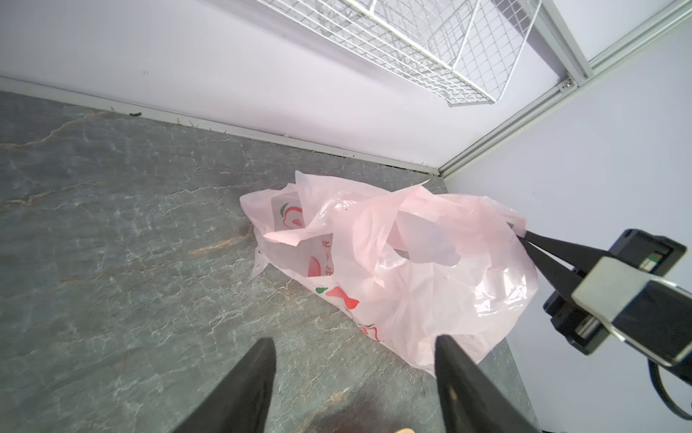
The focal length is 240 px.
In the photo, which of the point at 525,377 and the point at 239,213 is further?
the point at 525,377

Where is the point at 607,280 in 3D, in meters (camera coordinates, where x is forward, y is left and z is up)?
(0.156, -0.168, -0.040)

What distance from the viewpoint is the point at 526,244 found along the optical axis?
0.202 m

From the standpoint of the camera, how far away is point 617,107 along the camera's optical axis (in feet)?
1.732

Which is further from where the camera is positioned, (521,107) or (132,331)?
(521,107)

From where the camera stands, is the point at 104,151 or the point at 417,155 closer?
the point at 104,151

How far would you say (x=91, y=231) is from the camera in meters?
0.270

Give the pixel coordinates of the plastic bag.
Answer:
[411, 296]

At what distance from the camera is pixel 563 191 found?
0.598 meters

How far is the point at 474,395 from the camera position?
0.217 feet

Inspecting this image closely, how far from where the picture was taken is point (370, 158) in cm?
62.3

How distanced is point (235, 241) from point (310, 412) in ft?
0.787

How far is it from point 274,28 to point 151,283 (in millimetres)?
337

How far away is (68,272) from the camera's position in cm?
24.9

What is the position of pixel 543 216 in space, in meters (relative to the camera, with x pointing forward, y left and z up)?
(0.626, -0.506, -0.007)

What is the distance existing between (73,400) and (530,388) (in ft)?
2.820

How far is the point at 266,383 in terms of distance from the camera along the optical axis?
8.8 centimetres

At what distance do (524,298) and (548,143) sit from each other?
0.608 meters
